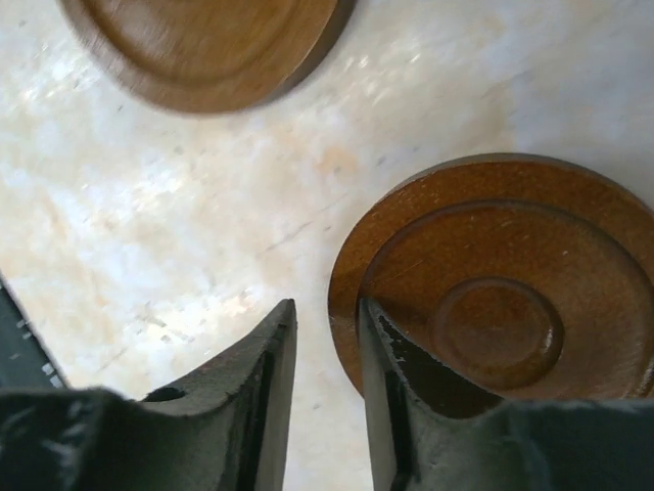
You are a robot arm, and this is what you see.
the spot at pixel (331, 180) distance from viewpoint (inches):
5.8
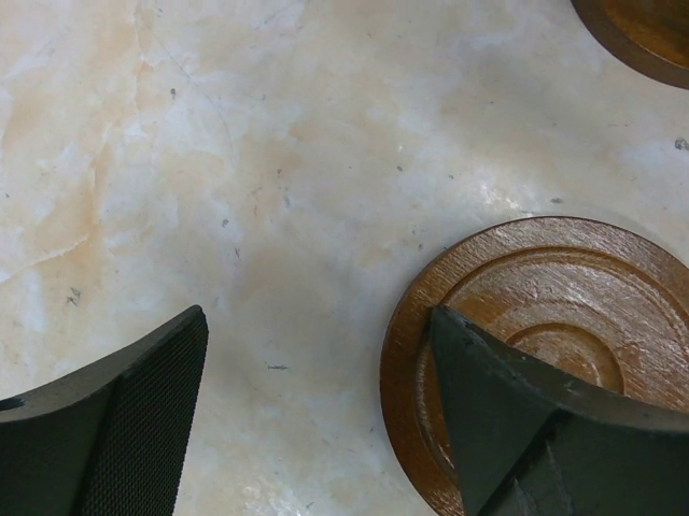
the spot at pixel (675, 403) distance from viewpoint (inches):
5.9
